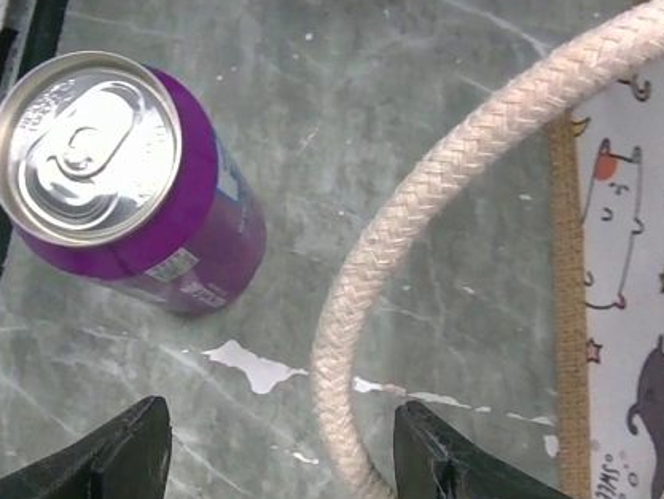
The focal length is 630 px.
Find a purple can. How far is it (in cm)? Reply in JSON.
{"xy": [118, 182], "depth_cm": 16.5}
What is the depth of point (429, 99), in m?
0.275
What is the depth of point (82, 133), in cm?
16.8
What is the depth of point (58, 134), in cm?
16.9
